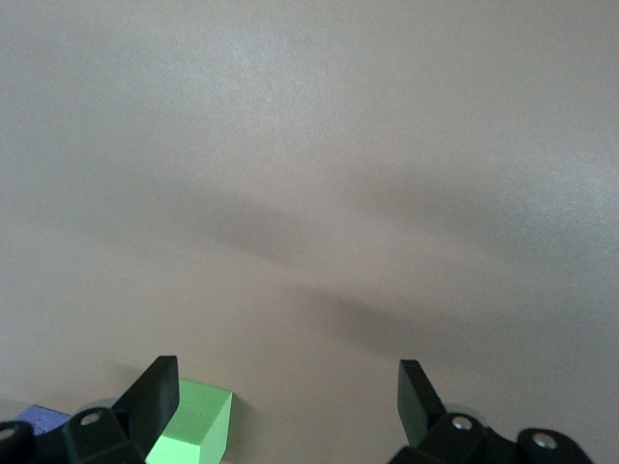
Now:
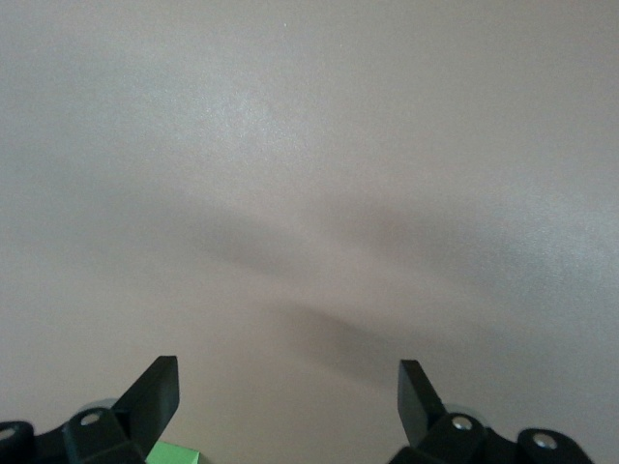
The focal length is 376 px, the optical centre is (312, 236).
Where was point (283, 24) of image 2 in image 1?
out of view
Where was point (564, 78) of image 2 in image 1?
out of view
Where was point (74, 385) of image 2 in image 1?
[112, 329]
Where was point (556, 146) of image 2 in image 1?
[605, 60]
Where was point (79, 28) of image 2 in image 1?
out of view
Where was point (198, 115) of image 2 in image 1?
[217, 50]
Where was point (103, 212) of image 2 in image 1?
[127, 157]
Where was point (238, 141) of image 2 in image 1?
[258, 76]
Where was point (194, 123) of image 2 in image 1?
[213, 59]
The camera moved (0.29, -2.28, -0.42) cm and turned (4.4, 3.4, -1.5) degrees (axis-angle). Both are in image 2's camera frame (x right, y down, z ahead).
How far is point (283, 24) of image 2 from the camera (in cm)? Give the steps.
Match in image 1: out of view, so can't triangulate
Estimated depth: about 23.9 cm
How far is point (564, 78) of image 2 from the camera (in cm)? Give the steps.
Match in image 1: out of view, so can't triangulate
Estimated depth: about 22.8 cm
